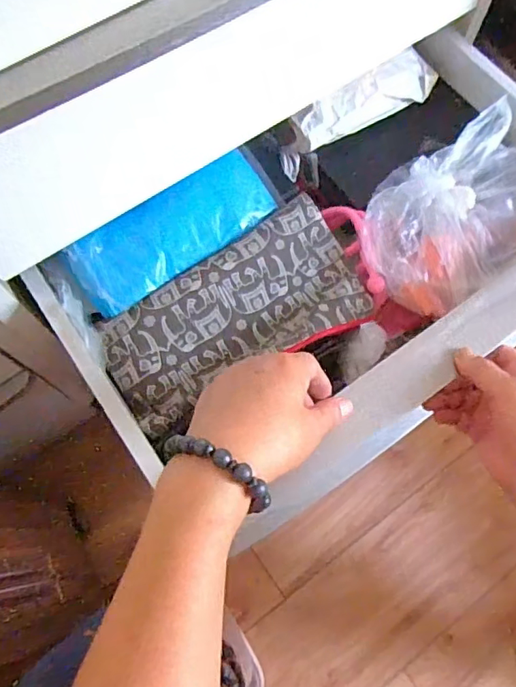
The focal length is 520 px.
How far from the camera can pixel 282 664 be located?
709 millimetres

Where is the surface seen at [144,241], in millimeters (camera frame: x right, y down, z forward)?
(-101, -91, 459)

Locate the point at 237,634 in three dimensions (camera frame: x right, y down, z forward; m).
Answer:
(-0.028, 0.400, 0.708)

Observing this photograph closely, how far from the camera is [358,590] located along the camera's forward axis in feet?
2.464

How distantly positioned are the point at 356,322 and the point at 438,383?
94 millimetres

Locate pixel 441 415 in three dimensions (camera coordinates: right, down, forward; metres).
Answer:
(0.151, 0.059, 0.424)

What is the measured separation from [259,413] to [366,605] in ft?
1.913

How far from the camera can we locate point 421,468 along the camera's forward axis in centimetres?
81.1

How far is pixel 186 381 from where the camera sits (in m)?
0.450

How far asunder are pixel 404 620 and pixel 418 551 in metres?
0.097

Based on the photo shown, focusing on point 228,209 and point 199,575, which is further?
point 228,209

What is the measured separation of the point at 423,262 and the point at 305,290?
110 mm

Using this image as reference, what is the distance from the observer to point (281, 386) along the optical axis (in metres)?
0.304

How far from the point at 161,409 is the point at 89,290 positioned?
12.1 cm

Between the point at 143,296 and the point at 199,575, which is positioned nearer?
the point at 199,575

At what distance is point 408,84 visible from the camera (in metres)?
0.561

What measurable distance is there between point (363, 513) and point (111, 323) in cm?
52.1

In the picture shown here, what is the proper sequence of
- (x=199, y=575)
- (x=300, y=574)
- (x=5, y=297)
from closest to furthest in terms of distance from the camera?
(x=199, y=575)
(x=5, y=297)
(x=300, y=574)

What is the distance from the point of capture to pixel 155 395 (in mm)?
440

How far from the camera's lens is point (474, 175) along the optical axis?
0.519 meters

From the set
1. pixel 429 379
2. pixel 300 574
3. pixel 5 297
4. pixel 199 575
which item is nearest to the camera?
pixel 199 575

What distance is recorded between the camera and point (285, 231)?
1.565ft

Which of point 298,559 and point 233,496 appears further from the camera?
point 298,559
